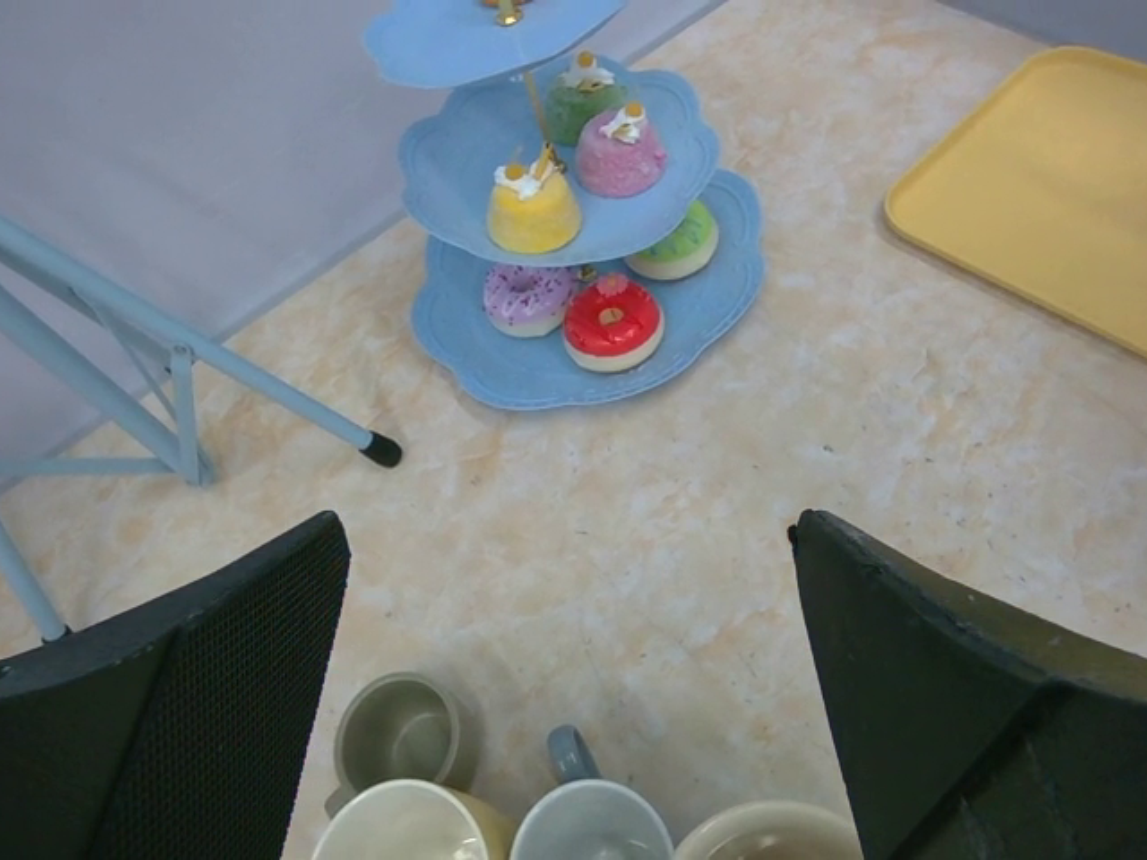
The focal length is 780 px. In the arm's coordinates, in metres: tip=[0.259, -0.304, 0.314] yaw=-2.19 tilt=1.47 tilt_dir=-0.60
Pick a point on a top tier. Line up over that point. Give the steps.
Top tier: at (438, 43)
Where the gripper would land: (702, 791)
Error right in the image ≈ -0.089 m
Error up in the image ≈ 0.330 m
Image right, in the arm's axes = (cos(yaw), sin(yaw)) = (cos(-2.19), sin(-2.19)) = (-0.580, -0.814)
Image up, in the arm's axes = (-sin(yaw), cos(yaw)) = (0.814, -0.580)
Move = error right × image right + error up × image up = -0.089 × (-0.580, -0.814) + 0.330 × (0.814, -0.580) = (0.320, -0.119) m
Target = tip + move = (0.259, -0.304) + (0.320, -0.119) = (0.579, -0.423) m
Distance to move = √(0.320² + (-0.119)²) = 0.341 m
Lined up before moving (within 0.02 m)? 0.341 ≥ 0.02, so no
